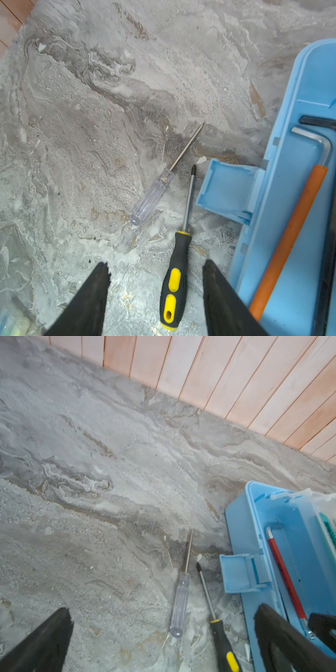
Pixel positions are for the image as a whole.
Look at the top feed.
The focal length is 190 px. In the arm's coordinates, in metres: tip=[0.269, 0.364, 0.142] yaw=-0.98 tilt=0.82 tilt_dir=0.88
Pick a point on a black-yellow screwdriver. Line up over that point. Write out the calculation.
Black-yellow screwdriver: pixel (179, 250)
Where the gripper would land: (182, 249)
Gap right in the image: about -0.002 m
Gap up in the image: about -0.001 m
Image right, in the arm's axes = (cos(yaw), sin(yaw)) = (cos(-0.98), sin(-0.98)) = (0.557, -0.830)
Image up, in the arm's axes = (-sin(yaw), cos(yaw)) = (0.830, 0.557)
Move = gap right * image right + gap up * image up = -0.002 * (0.557, -0.830) + (-0.001) * (0.830, 0.557) = (-0.002, 0.001) m
New position = tip + move = (0.269, 0.364) + (-0.002, 0.001) = (0.267, 0.365) m
Length of the move = sqrt((-0.002)^2 + 0.001^2) = 0.002 m
Lined up already (within 0.02 m)? 0.002 < 0.02, so yes
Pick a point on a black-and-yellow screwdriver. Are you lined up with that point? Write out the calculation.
Black-and-yellow screwdriver: pixel (174, 287)
Where the gripper would land: (182, 249)
Gap right in the image: about -0.008 m
Gap up in the image: about -0.032 m
Image right, in the arm's axes = (cos(yaw), sin(yaw)) = (cos(-0.98), sin(-0.98)) = (0.557, -0.830)
Image up, in the arm's axes = (-sin(yaw), cos(yaw)) = (0.830, 0.557)
Move = gap right * image right + gap up * image up = -0.008 * (0.557, -0.830) + (-0.032) * (0.830, 0.557) = (-0.031, -0.011) m
New position = tip + move = (0.269, 0.364) + (-0.031, -0.011) = (0.238, 0.353) m
Length of the move = sqrt((-0.031)^2 + (-0.011)^2) = 0.033 m
Lined up (within 0.02 m)? 0.033 >= 0.02, so no
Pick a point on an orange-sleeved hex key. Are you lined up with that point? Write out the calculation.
Orange-sleeved hex key: pixel (289, 238)
Where the gripper would land: (182, 249)
Gap right in the image: about 0.102 m
Gap up in the image: about 0.010 m
Image right, in the arm's axes = (cos(yaw), sin(yaw)) = (cos(-0.98), sin(-0.98)) = (0.557, -0.830)
Image up, in the arm's axes = (-sin(yaw), cos(yaw)) = (0.830, 0.557)
Move = gap right * image right + gap up * image up = 0.102 * (0.557, -0.830) + 0.010 * (0.830, 0.557) = (0.065, -0.079) m
New position = tip + move = (0.269, 0.364) + (0.065, -0.079) = (0.334, 0.285) m
Length of the move = sqrt(0.065^2 + (-0.079)^2) = 0.102 m
Lined up (within 0.02 m)? 0.102 >= 0.02, so no
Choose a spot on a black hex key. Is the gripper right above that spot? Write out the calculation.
Black hex key: pixel (335, 233)
Where the gripper would land: (182, 249)
Gap right in the image: about 0.139 m
Gap up in the image: about 0.014 m
Image right, in the arm's axes = (cos(yaw), sin(yaw)) = (cos(-0.98), sin(-0.98)) = (0.557, -0.830)
Image up, in the arm's axes = (-sin(yaw), cos(yaw)) = (0.830, 0.557)
Move = gap right * image right + gap up * image up = 0.139 * (0.557, -0.830) + 0.014 * (0.830, 0.557) = (0.089, -0.108) m
New position = tip + move = (0.269, 0.364) + (0.089, -0.108) = (0.358, 0.256) m
Length of the move = sqrt(0.089^2 + (-0.108)^2) = 0.140 m
Lined up (within 0.02 m)? 0.140 >= 0.02, so no
